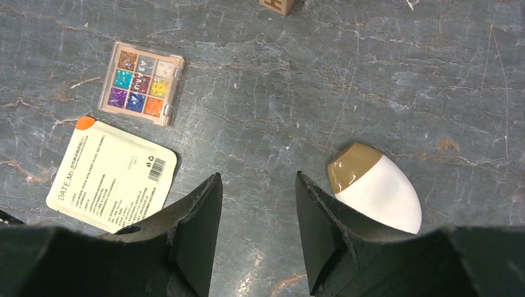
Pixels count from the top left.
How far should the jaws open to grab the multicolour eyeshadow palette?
7.1 centimeters
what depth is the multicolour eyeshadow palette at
26.4 centimeters
